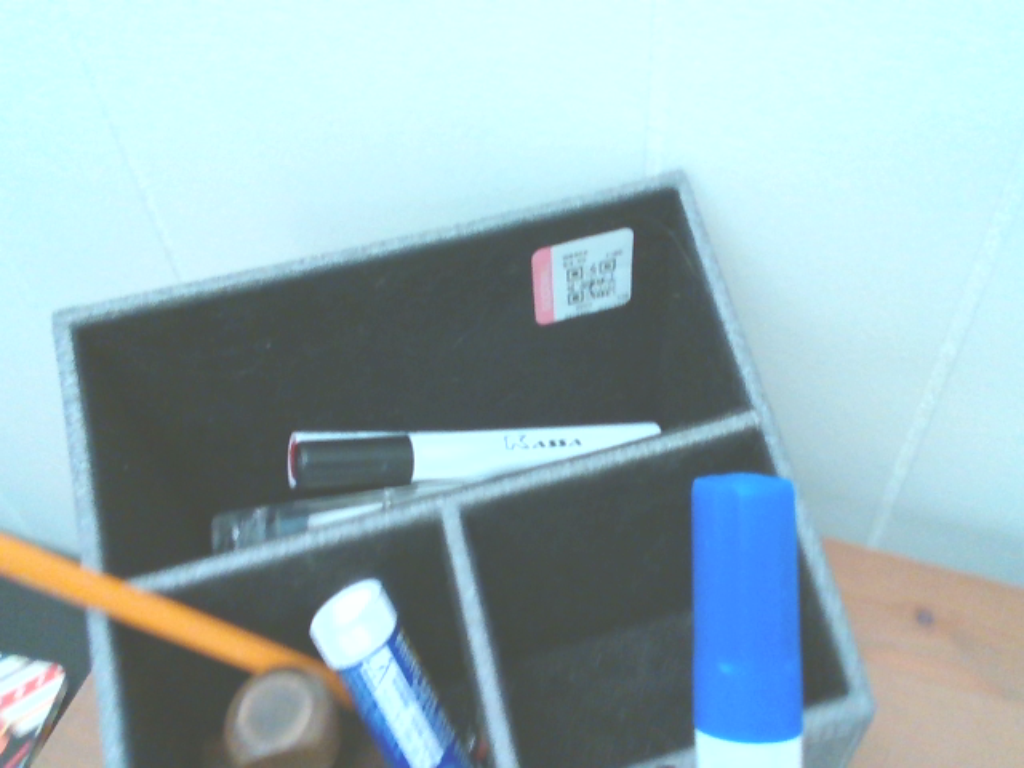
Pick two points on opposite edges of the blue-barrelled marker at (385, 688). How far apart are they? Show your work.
True span ≈ 2.1 cm
Edges: (356, 704), (421, 670)
Span in pixels = √((421 - 356)² + (704 - 670)²) = 73 px
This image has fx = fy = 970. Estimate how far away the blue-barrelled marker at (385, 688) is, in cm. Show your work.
Distance from the camera = focal length · true span / span in pixels = 970 · 2.1 / 73 = 27.9 cm
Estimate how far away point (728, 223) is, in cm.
31.8
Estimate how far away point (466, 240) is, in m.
0.293
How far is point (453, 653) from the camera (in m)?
0.314
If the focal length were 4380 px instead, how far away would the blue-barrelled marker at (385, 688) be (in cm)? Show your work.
Distance from the camera = focal length · true span / span in pixels = 4380 · 2.1 / 73 = 126.0 cm
